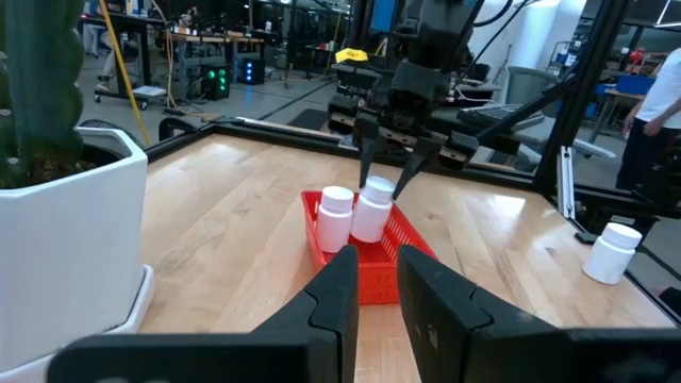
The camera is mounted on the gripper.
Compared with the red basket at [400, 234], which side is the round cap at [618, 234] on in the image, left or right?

Right

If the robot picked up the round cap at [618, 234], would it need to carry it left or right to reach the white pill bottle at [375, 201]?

Left

